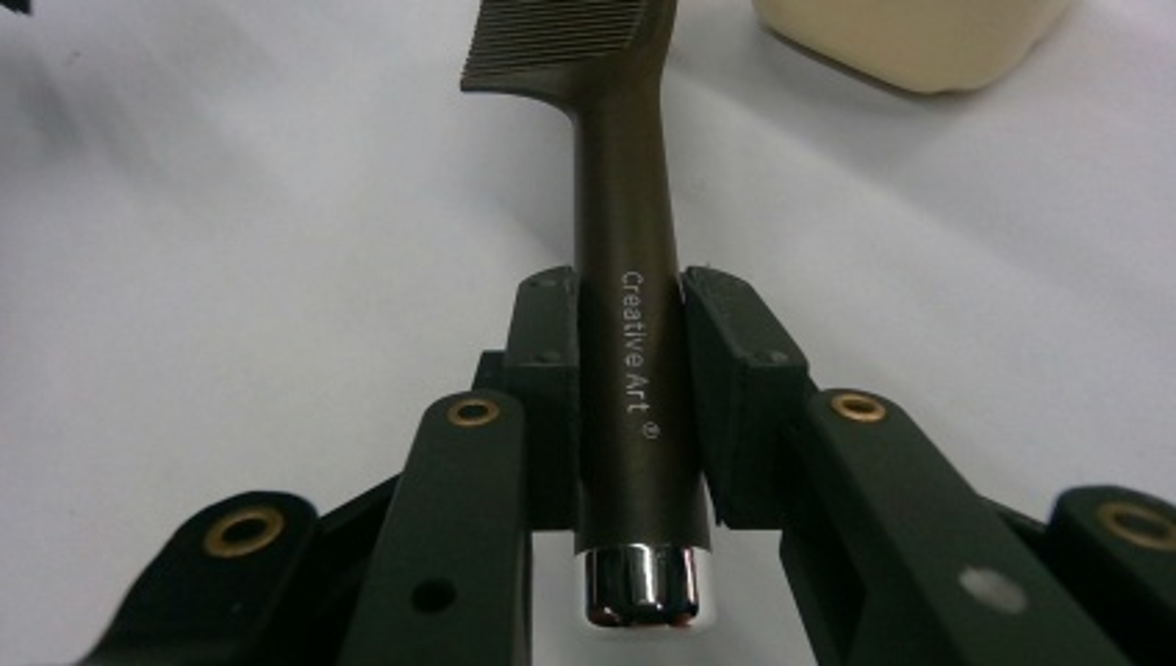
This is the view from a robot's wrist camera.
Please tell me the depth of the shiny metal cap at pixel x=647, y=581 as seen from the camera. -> Maybe 70 millimetres.
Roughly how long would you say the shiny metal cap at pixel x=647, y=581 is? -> Best guess, 15 millimetres.
